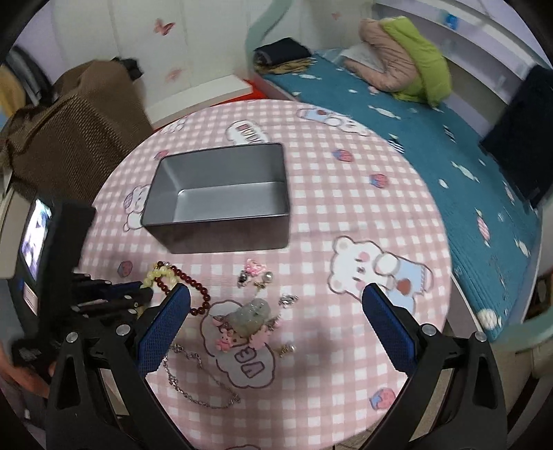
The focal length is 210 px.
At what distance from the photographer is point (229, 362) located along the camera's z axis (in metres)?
0.17

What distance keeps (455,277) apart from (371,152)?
518 mm

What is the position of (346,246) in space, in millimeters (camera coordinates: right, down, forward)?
(79, 24, 231)

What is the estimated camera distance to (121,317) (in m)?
0.12

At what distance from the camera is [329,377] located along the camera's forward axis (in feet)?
0.54

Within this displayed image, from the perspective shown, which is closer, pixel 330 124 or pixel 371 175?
pixel 371 175

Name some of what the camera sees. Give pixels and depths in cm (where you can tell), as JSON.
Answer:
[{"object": "chain", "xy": [200, 377]}, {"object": "tin", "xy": [221, 235], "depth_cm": 19.7}, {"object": "charm", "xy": [247, 317], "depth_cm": 19.4}]

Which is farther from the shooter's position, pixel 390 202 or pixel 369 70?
pixel 369 70

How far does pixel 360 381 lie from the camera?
15.9cm

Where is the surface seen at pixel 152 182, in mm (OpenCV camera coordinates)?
(-132, -46, 198)

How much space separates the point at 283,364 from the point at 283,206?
0.18 m

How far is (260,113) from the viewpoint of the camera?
1.182 feet

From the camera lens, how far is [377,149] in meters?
0.31

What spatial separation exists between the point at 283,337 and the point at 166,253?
16.3 centimetres

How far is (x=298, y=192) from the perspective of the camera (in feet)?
0.88

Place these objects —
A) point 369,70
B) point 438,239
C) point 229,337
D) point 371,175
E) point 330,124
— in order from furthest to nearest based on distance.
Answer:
point 369,70
point 330,124
point 371,175
point 438,239
point 229,337

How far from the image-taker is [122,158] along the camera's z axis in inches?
21.43

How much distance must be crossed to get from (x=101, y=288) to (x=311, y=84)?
1.22 meters
